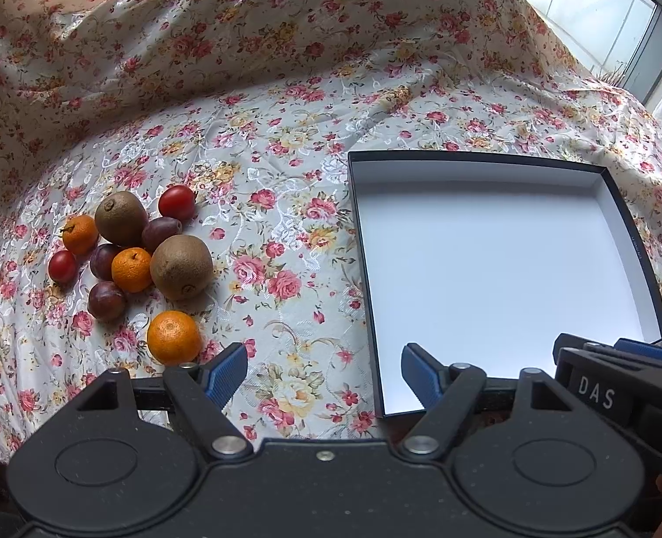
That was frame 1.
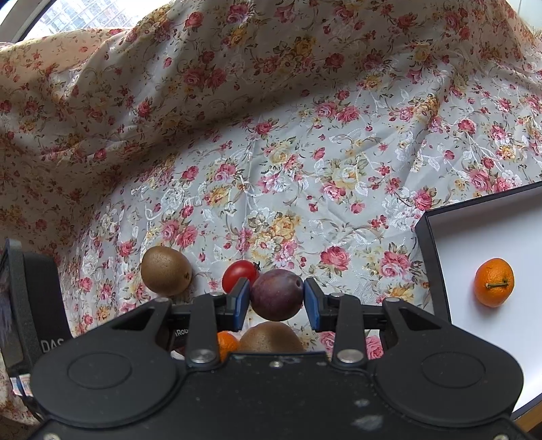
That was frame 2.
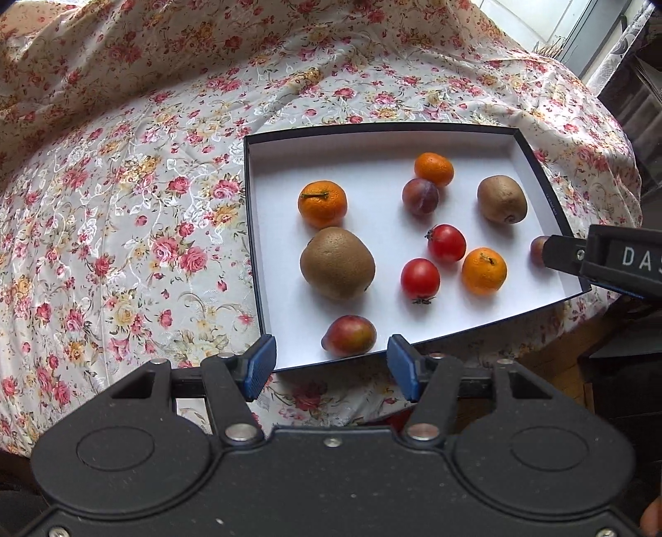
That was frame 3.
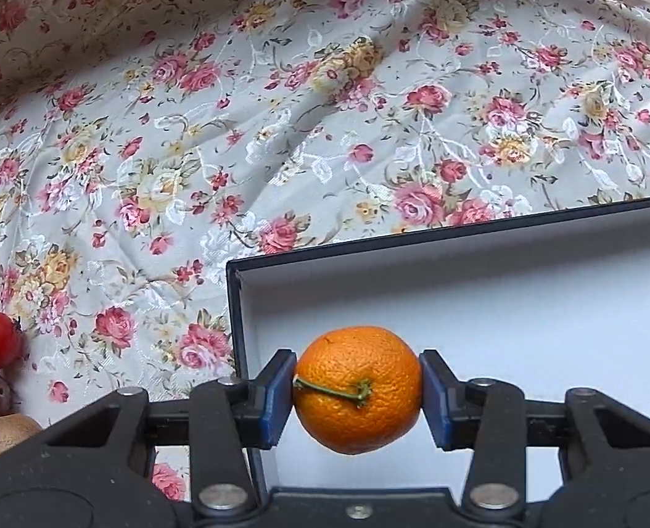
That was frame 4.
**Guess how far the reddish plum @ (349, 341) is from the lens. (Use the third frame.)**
I'd estimate 21.9 centimeters.

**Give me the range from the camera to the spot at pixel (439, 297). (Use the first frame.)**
Looks like 25.9 centimeters.

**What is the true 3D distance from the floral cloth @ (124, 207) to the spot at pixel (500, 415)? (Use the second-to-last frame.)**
roughly 36.4 centimeters

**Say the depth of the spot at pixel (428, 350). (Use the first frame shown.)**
Its depth is about 24.1 centimeters.

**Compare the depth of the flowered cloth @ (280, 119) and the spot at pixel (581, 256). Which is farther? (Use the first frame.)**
The flowered cloth @ (280, 119) is the more distant one.

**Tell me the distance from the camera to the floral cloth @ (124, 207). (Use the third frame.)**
The depth is 28.0 centimeters.

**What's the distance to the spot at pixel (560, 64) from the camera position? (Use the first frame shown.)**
Looks like 42.4 centimeters.

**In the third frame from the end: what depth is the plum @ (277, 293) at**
About 12.3 centimeters from the camera.

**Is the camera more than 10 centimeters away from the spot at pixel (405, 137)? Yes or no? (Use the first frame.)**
yes

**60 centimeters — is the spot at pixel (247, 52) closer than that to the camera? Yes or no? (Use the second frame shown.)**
yes

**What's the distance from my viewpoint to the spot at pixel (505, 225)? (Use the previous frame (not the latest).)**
About 30.3 centimeters.

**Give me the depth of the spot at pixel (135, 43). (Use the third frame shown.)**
The camera is 28.1 centimeters from the spot at pixel (135, 43).

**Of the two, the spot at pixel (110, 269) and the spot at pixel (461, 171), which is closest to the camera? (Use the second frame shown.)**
That's the spot at pixel (461, 171).

